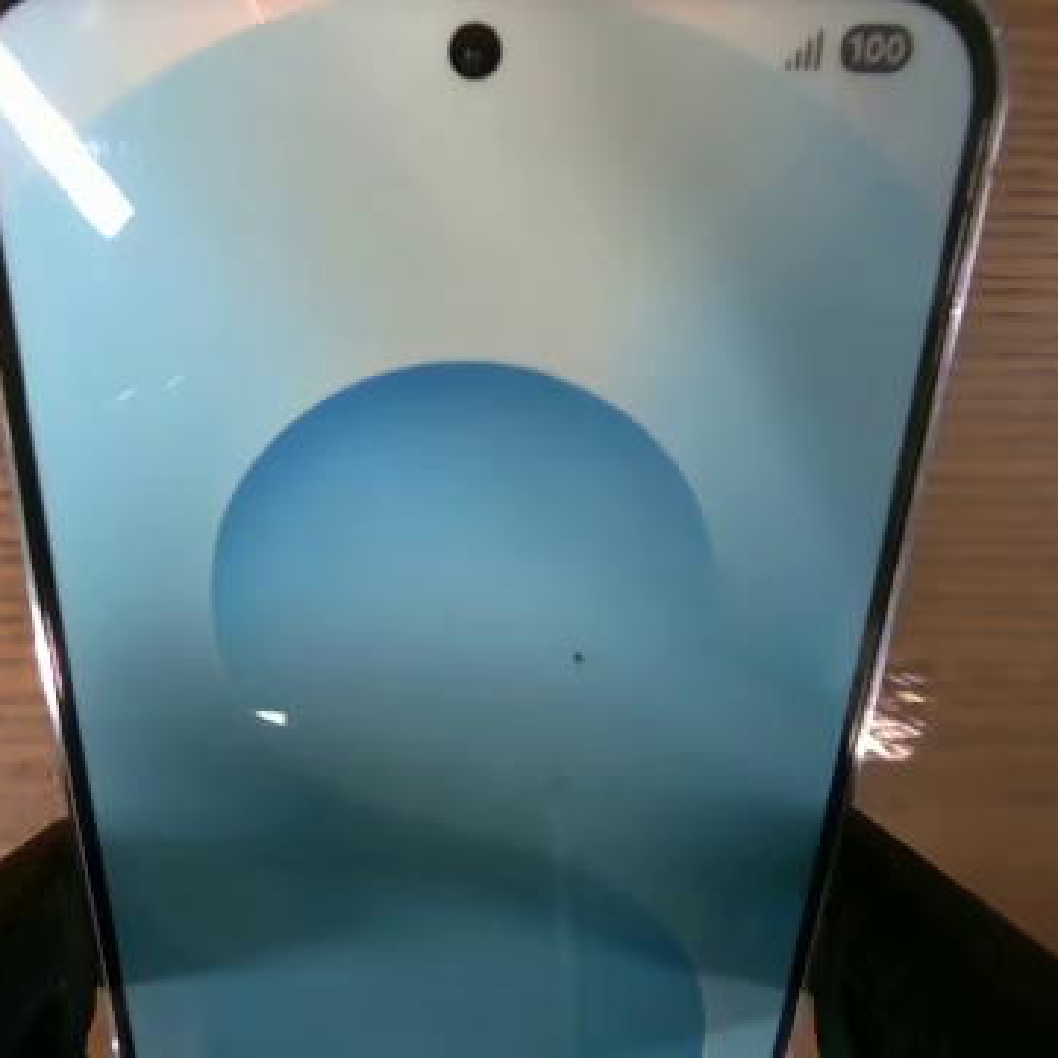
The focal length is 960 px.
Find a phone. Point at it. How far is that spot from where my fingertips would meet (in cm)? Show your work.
Where the fingertips would meet: pixel (435, 868), depth ≈ 9.5 cm
Phone: pixel (474, 277), depth ≈ 6.8 cm
Ahead = object depth - fingertip depth = 6.8 - 9.5 = -2.7 cm
Right of the fingertips ≈ 0.3 cm
Down from the fingertips ≈ -5.2 cm
Distance = sqrt(ahead^2 + right^2 + down^2) = sqrt((-2.7)^2 + 0.3^2 + (-5.2)^2) = 5.9 cm
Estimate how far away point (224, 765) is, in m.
0.082
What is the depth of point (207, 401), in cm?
7.2
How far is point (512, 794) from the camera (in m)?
0.083
